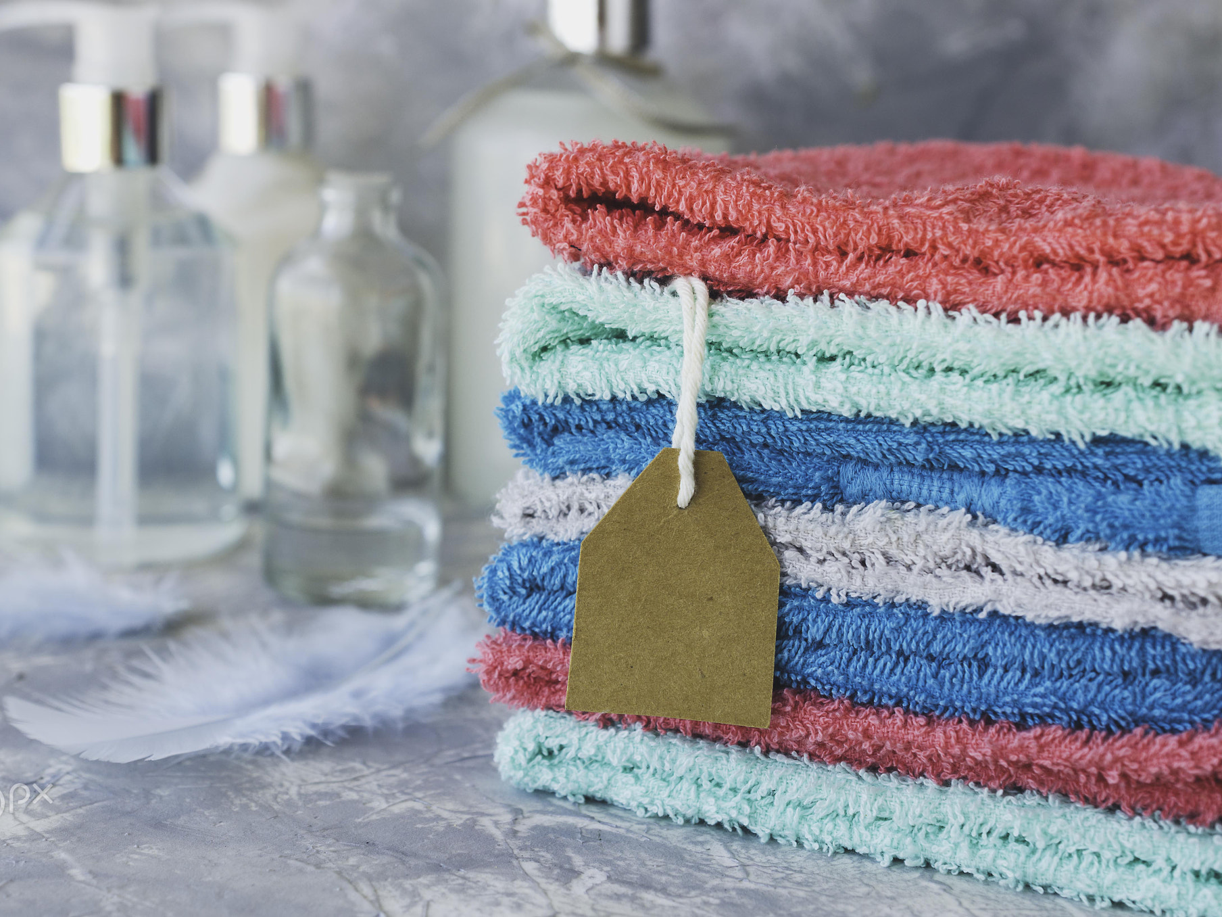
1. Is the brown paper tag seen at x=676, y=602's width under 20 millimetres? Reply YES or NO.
NO
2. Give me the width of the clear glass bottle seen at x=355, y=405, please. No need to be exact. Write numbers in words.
forty-nine millimetres
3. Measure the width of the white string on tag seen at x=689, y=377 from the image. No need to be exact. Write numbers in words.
four millimetres
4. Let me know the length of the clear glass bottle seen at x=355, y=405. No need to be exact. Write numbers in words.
one hundred twenty-one millimetres
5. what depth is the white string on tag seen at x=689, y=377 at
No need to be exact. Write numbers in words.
three hundred ninety-five millimetres
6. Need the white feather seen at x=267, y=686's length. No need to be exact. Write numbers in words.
one hundred sixteen millimetres
